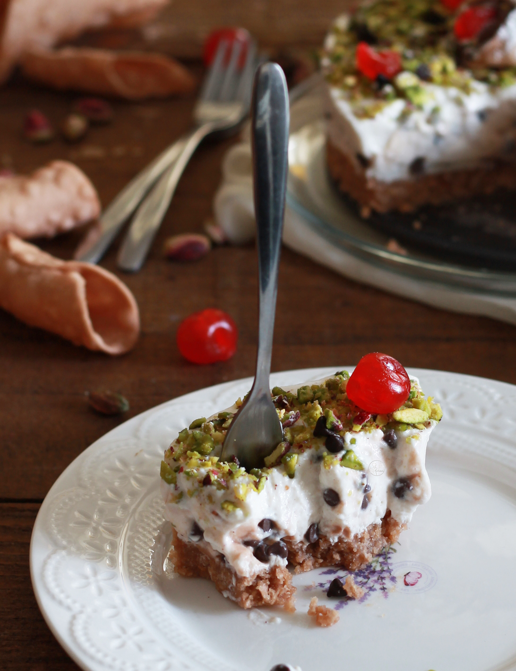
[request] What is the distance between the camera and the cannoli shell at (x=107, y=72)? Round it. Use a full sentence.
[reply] Along the camera's viewing axis, the cannoli shell at (x=107, y=72) is 24 in out.
